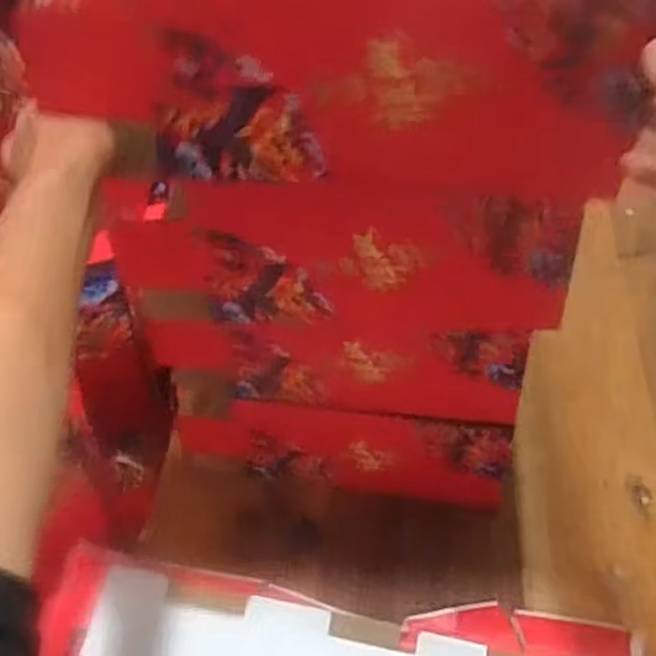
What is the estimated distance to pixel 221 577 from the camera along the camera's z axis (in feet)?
2.463

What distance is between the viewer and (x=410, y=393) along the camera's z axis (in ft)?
2.250

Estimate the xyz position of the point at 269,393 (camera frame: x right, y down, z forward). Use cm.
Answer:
(-5.2, 5.7, 70.6)

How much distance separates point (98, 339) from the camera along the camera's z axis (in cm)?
81.2

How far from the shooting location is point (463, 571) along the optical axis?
80.0cm

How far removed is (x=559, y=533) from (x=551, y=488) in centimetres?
4.5

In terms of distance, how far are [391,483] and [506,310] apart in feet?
0.904

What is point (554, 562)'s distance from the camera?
31.46 inches

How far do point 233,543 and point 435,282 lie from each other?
393 millimetres

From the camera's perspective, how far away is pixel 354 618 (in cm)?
73.5

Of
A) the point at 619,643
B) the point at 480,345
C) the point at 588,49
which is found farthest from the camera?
the point at 619,643

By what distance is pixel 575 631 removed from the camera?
73.6cm

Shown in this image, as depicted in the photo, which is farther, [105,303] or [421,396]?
[105,303]

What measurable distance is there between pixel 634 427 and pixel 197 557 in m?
0.483

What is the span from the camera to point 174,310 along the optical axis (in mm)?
845

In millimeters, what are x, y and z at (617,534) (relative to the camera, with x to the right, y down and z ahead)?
(285, 201, 814)

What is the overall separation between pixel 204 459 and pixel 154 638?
0.172 metres

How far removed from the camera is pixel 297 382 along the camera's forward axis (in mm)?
692

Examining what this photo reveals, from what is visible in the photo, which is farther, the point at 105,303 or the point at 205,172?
the point at 105,303

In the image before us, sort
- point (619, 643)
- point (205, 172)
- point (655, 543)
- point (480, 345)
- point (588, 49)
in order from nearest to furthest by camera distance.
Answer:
point (588, 49)
point (205, 172)
point (480, 345)
point (619, 643)
point (655, 543)

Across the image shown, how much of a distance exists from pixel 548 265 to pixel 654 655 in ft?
1.367

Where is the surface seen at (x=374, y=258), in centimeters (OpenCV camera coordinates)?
(3.1, -4.8, 53.6)

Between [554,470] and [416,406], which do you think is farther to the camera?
[554,470]
